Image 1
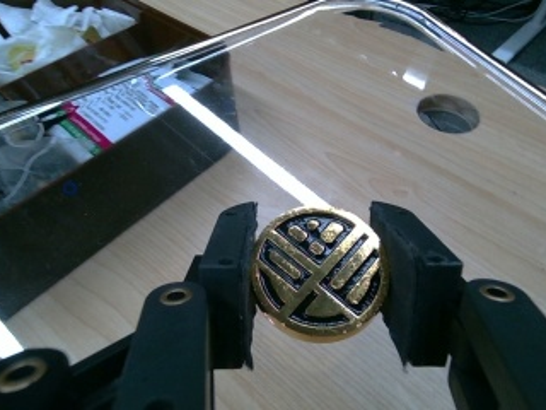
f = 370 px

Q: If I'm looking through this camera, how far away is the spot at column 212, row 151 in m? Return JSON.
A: {"estimate_m": 0.268}
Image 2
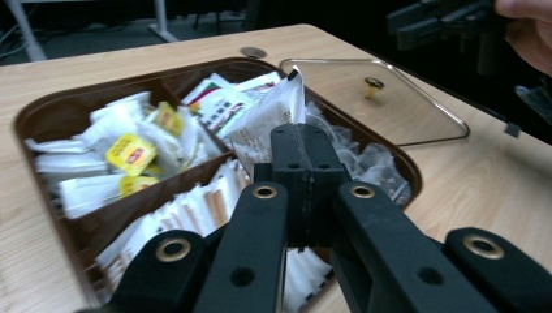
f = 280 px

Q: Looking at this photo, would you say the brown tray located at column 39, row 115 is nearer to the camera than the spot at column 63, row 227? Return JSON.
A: {"estimate": false}
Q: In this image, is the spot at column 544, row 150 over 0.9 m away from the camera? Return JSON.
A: {"estimate": false}
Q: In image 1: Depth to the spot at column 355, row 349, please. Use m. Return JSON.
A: {"estimate_m": 0.193}
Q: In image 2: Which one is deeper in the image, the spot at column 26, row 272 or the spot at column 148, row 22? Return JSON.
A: {"estimate": "spot at column 148, row 22"}
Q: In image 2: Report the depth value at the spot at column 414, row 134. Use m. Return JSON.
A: {"estimate_m": 0.410}
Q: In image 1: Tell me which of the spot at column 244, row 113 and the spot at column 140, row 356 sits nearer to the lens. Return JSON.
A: {"estimate": "spot at column 140, row 356"}
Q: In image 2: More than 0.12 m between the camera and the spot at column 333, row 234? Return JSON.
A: {"estimate": false}
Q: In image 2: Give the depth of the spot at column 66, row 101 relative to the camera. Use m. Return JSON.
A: {"estimate_m": 0.242}
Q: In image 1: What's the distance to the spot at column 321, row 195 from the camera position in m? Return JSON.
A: {"estimate_m": 0.255}
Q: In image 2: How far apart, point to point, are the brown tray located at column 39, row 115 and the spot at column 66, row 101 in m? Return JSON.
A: {"estimate_m": 0.024}
